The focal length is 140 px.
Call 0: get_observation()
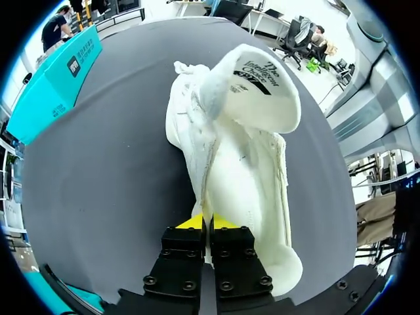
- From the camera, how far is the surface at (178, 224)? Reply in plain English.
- The depth at the surface at (178, 224) is 0.164 meters.
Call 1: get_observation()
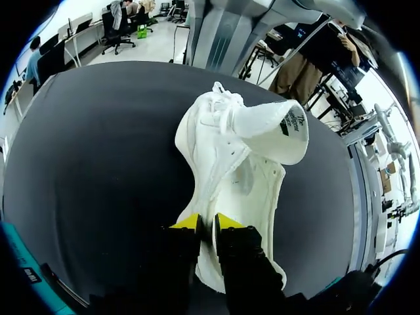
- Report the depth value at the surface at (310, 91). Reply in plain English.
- The distance between the lens and the surface at (310, 91) is 0.974 meters.
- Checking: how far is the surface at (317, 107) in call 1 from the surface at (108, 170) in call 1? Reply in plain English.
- The direct distance between the surface at (317, 107) in call 1 and the surface at (108, 170) in call 1 works out to 3.475 meters.
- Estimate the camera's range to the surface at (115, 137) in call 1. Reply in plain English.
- From where the picture was taken, the surface at (115, 137) in call 1 is about 0.213 meters away.
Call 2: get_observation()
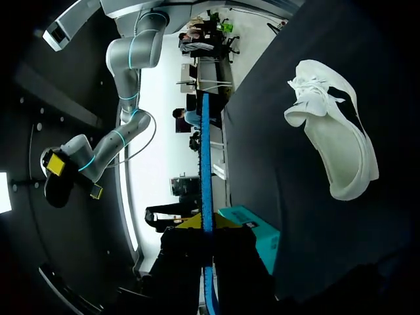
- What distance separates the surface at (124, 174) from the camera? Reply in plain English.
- In this image, the depth of the surface at (124, 174) is roughly 2.658 meters.
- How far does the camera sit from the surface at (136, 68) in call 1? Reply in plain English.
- From where the picture was taken, the surface at (136, 68) in call 1 is about 0.301 meters away.
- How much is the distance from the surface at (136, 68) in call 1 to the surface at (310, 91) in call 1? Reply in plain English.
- The real-world distance between the surface at (136, 68) in call 1 and the surface at (310, 91) in call 1 is approximately 1.464 meters.
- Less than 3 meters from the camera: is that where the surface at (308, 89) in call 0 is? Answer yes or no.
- Yes.
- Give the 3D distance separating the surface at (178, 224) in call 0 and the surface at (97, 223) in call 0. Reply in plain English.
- distance from the surface at (178, 224) in call 0 to the surface at (97, 223) in call 0 is roughly 0.130 meters
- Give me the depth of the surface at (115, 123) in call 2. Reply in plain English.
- Relative to the camera, the surface at (115, 123) in call 2 sits at a depth of 2.588 meters.
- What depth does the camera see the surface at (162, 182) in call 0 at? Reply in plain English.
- The surface at (162, 182) in call 0 is at a depth of 0.178 meters.
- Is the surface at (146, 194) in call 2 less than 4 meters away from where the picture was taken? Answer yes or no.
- Yes.
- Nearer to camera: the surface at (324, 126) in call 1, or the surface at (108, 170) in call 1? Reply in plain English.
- The nearer to the camera, of the surface at (324, 126) in call 1 and the surface at (108, 170) in call 1, is the surface at (108, 170) in call 1.
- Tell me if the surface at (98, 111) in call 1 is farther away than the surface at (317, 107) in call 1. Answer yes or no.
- No.
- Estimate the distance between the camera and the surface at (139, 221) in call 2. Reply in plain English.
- The surface at (139, 221) in call 2 appears at a camera distance of 2.969 meters.
